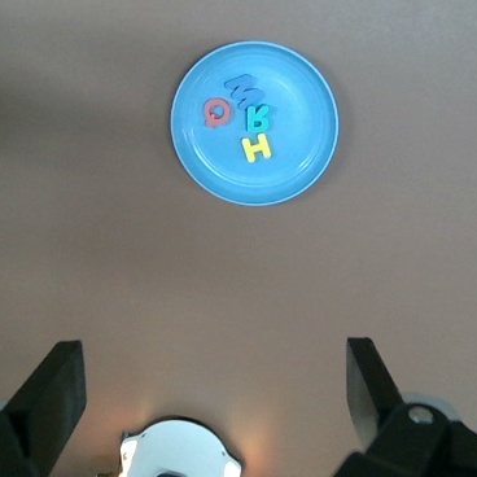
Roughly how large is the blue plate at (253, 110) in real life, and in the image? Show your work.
Real span ≈ 19.7 cm
Edge pixels: (171, 123), (337, 123)
Span in pixels = 337 - 171 = 166 px
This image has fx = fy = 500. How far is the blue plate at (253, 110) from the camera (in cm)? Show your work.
Depth = focal length × real span / span in pixels = 500 × 19.7 / 166 = 59.3 cm
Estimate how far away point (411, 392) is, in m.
0.705
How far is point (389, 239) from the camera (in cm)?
64.2
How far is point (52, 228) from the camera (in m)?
0.680
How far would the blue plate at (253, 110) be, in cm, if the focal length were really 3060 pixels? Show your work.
Depth = focal length × real span / span in pixels = 3060 × 19.7 / 166 = 363.1 cm
